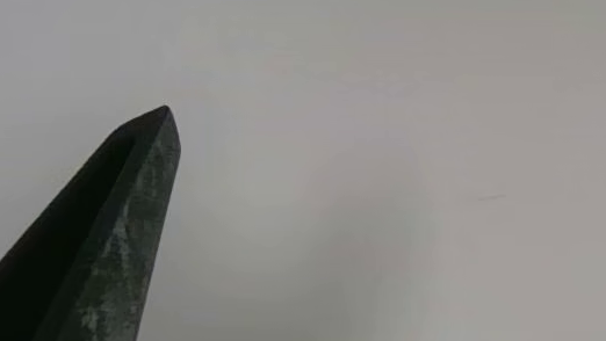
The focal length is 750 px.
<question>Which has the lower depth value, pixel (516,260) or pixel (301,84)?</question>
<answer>pixel (516,260)</answer>
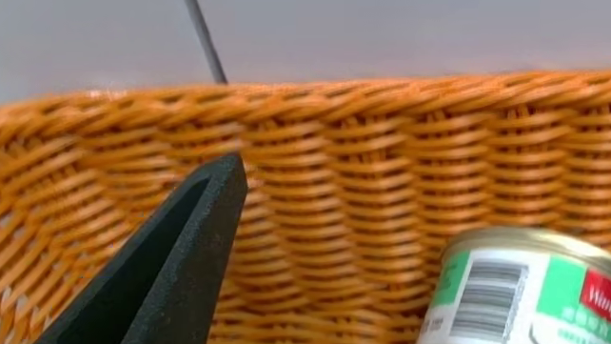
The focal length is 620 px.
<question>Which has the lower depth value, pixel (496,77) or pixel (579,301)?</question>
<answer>pixel (579,301)</answer>
